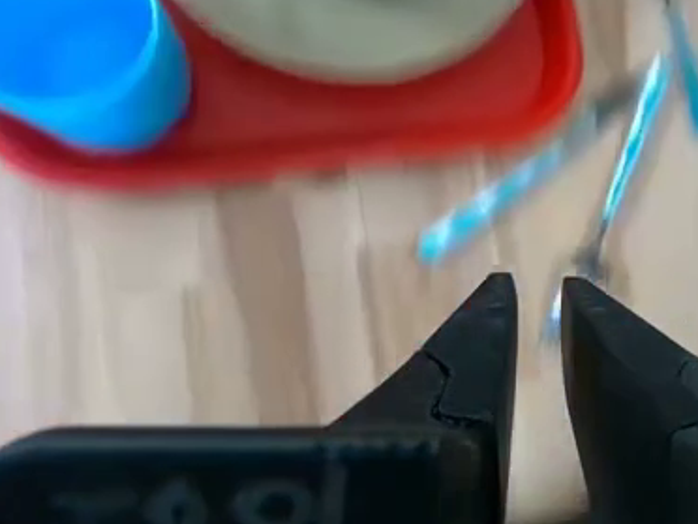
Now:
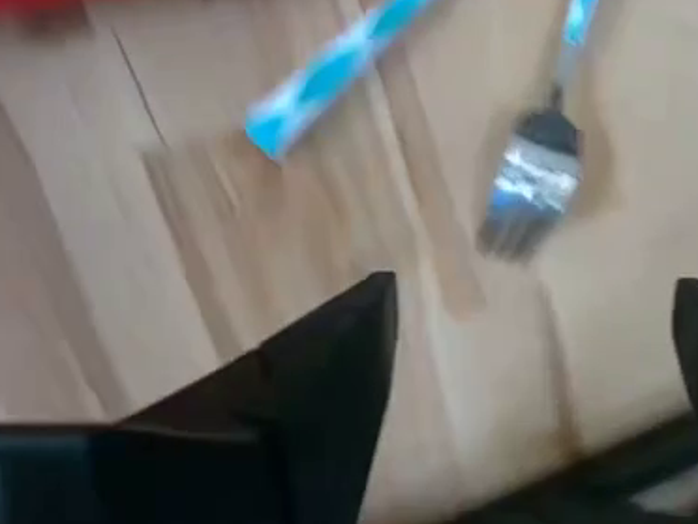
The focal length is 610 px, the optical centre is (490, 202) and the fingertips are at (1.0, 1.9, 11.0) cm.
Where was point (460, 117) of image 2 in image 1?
[536, 258]
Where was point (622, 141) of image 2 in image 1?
[637, 281]
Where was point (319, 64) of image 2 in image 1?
[463, 215]
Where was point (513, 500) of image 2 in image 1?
out of view
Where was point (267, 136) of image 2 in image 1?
[429, 253]
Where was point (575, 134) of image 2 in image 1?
[605, 269]
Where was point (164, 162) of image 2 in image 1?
[368, 262]
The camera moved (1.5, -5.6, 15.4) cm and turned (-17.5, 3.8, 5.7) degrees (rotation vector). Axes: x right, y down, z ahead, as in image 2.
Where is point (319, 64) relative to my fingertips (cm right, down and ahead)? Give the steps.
Match in image 1: (463, 215)
Lens distortion: small
Corrected for the turn = (463, 215) rotated by (17.5, -3.8, -5.7) degrees = (412, 29)
Shift in x = 412 - 319 = 93 px
Pixels from centre = 412 - 490 = -78 px
Depth = (focal length * move right - pixels from centre * move ahead) / shift = (610 * 1.5 - (-78) * 15.4) / 93 = (915 - (-1201.2)) / 93 = 2116.2 / 93 = 22.8 cm
Right of the camera = (x - centre x) * depth / focal length = (319 - 490) * 22.8 / 610 = -6.4 cm
Down from the camera = (y - centre y) * depth / focal length = (64 - 202) * 22.8 / 610 = -5.2 cm
From the fingertips = (right, down, depth) - fingertips = (-6.4, -5.2, 22.8) - (1.0, 1.9, 11.0) = (-7.4, -7.1, 11.8) cm
Between the fingers? no
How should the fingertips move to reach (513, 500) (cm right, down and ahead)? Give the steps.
Match in image 1: out of view, so can't triangulate
Depth by eye ≈ 27.4 cm
Right of the camera = (x - centre x) * depth / focal length = (513 - 490) * 27.4 / 610 = 1.0 cm
Down from the camera = (y - centre y) * depth / focal length = (500 - 202) * 27.4 / 610 = 13.4 cm
From the fingertips = (right, down, depth) - fingertips = (1.0, 13.4, 27.4) - (1.0, 1.9, 11.0) = (0.0, 11.5, 16.4) cm
Between the fingers? no
